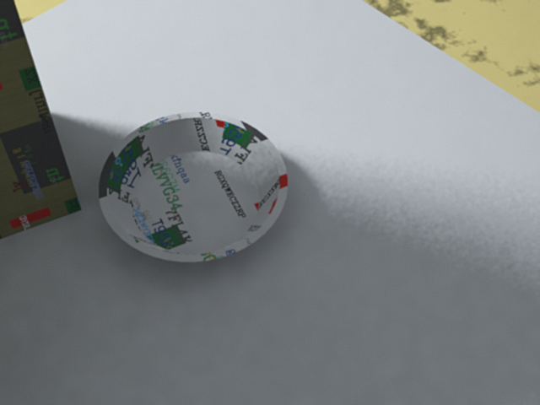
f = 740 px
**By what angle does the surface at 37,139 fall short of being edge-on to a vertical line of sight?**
roughly 0 degrees

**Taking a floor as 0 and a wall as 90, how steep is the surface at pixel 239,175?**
roughly 0 degrees

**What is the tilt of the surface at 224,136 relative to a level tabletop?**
roughly 57 degrees

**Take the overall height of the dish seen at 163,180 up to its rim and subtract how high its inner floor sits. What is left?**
roughly 14 mm

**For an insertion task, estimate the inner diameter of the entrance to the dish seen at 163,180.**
roughly 76 mm

